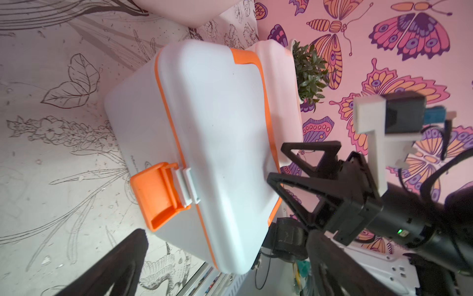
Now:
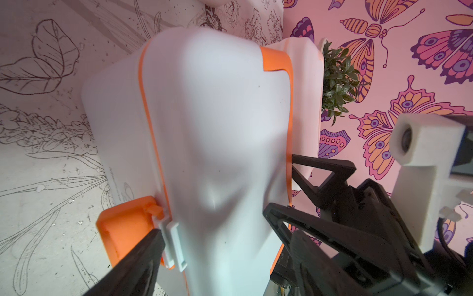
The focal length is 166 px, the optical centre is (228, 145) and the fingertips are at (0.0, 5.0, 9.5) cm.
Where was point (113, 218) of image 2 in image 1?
[143, 178]
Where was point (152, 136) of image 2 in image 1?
[166, 112]
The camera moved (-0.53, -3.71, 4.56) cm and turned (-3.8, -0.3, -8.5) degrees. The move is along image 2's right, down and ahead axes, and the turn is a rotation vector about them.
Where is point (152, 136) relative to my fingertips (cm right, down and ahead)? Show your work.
In image 1: (166, 112)
Lens distortion: small
With the camera's turn undone = (166, 112) rotated by (3.8, 0.3, 8.5) degrees = (172, 92)
Shift in y = 92 − 136 = -44 px
Pixels from centre = 92 − 145 = -53 px
Depth = (focal length × move down − pixels from centre × move ahead) ÷ shift = (166 × (-3.71) − (-53) × 4.56) ÷ (-44) = (-615.86 − (-241.68)) ÷ (-44) = -374.18 ÷ (-44) = 8.5 cm
Right of the camera = (x − centre x) × depth ÷ focal length = (152 − 228) × 8.5 ÷ 166 = -3.9 cm
Down from the camera = (y − centre y) × depth ÷ focal length = (136 − 145) × 8.5 ÷ 166 = -0.5 cm
Offset = (right, down, depth) − fingertips = (-3.9, -0.5, 8.5) − (0.0, 5.0, 9.5) = (-3.9, -5.5, -1.0) cm
Between the fingers? no
